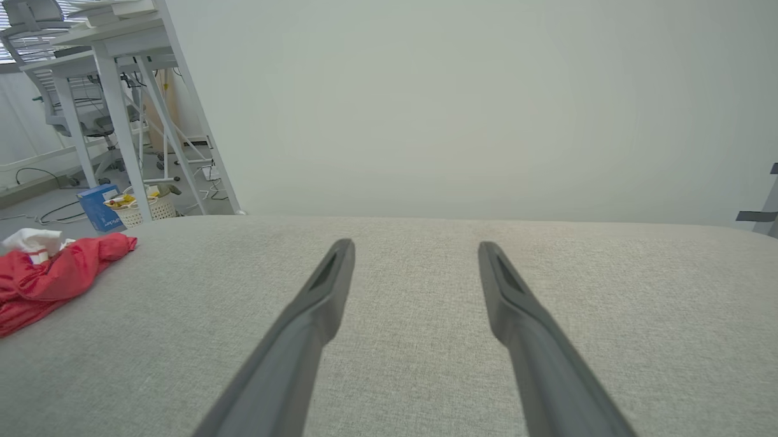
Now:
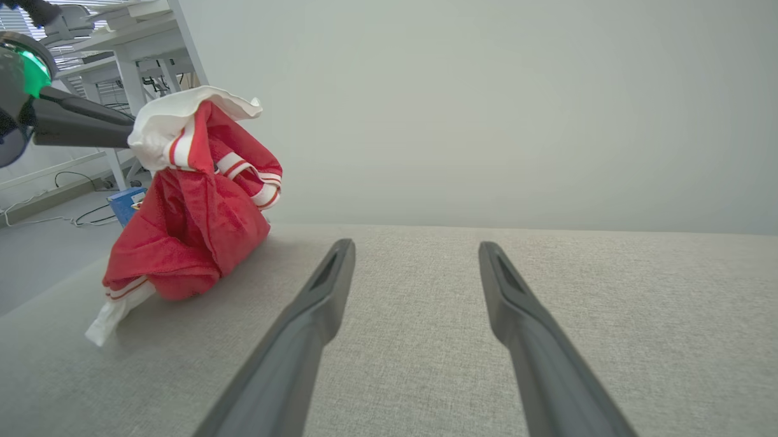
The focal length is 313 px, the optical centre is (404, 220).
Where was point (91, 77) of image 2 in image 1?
[62, 71]
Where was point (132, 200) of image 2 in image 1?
[103, 197]
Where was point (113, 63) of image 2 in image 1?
[88, 58]
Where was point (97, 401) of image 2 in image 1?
[112, 360]
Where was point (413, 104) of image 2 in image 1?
[390, 107]
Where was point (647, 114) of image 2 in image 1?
[591, 121]
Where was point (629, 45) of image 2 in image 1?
[575, 62]
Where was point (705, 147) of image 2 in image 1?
[639, 149]
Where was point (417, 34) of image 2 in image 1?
[394, 44]
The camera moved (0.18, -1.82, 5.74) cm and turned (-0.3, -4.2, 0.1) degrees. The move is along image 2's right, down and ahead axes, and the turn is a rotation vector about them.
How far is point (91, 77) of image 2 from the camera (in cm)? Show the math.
Same point in image 1: (62, 71)
Lens distortion: too large to triangulate
Depth by eye ≈ 127.7 cm
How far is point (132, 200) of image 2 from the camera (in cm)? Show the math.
Same point in image 1: (103, 197)
Lens distortion: too large to triangulate
Depth by eye ≈ 149.3 cm
